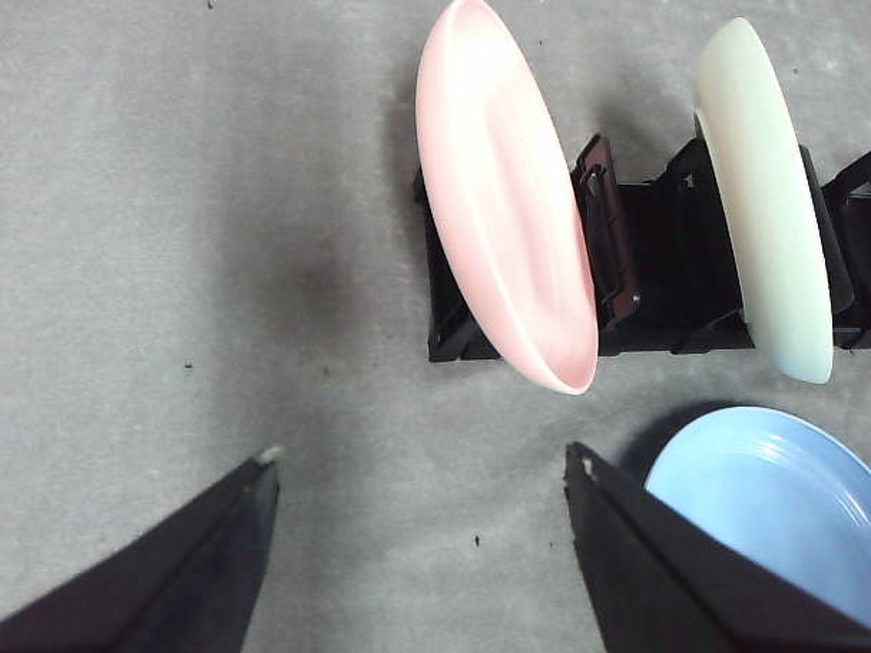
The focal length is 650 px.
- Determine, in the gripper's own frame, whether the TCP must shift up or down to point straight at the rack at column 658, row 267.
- Down.
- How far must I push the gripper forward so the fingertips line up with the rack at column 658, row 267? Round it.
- 30 centimetres.
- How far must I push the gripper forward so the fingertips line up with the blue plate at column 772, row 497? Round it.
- 23 centimetres.
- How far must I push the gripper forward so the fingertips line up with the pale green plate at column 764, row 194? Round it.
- 18 centimetres.
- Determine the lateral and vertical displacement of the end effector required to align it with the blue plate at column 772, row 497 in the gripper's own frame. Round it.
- Right by 21 centimetres, down by 18 centimetres.
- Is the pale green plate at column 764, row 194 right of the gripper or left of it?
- Right.
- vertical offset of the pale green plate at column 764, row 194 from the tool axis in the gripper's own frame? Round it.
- Up by 2 centimetres.
